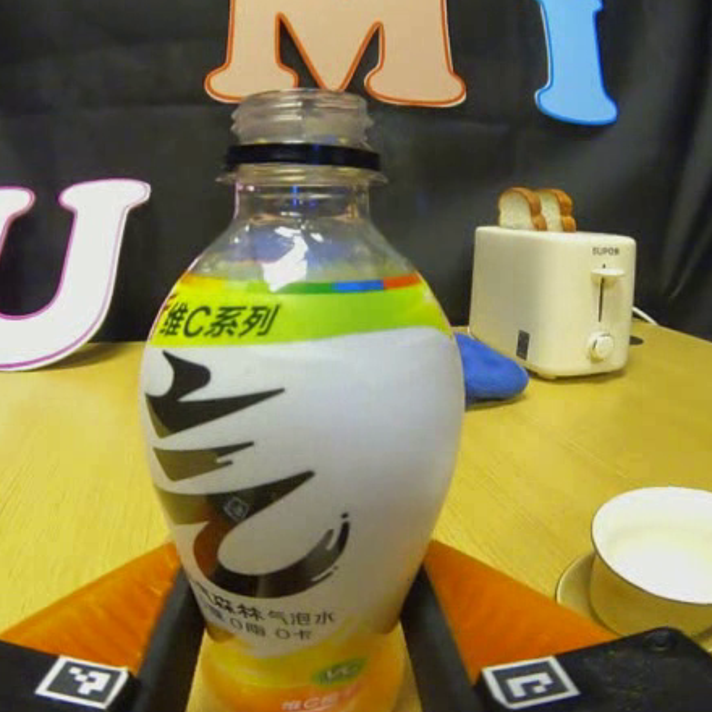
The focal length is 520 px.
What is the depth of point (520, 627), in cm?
7.9
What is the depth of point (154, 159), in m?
0.634
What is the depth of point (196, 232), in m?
0.660
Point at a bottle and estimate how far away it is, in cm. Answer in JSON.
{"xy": [301, 371], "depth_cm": 7.4}
